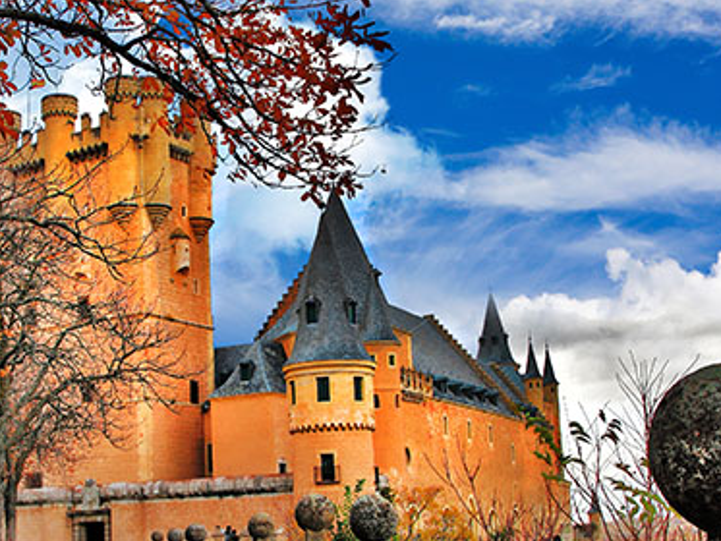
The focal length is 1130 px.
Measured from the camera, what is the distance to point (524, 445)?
70662 millimetres

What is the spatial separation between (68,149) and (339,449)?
2142 cm

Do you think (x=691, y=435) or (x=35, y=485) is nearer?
(x=691, y=435)

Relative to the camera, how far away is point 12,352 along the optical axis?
20247 mm

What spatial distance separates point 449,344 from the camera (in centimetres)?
7022

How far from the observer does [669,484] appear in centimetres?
316

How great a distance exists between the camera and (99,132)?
188ft

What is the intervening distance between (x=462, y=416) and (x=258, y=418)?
12754mm

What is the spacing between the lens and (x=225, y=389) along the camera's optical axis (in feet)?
183

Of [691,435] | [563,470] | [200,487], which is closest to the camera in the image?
[691,435]

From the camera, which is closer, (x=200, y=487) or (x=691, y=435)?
(x=691, y=435)

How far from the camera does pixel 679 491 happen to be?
315cm

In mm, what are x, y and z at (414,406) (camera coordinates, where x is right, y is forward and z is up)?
(2622, 55532, -6665)

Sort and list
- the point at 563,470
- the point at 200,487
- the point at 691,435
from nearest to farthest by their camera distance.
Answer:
1. the point at 691,435
2. the point at 563,470
3. the point at 200,487

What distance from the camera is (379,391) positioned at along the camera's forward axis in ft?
178

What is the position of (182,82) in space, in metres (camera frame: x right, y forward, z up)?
(-1.48, 9.38, 1.57)

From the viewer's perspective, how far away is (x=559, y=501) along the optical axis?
10670mm

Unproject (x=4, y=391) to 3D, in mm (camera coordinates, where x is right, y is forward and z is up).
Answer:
(-7365, 22827, -2498)

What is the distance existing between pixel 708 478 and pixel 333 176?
22.0ft

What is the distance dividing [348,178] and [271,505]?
41448mm

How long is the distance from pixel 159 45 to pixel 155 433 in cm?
4771

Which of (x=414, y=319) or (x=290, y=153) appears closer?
(x=290, y=153)

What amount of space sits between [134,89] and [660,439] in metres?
53.5
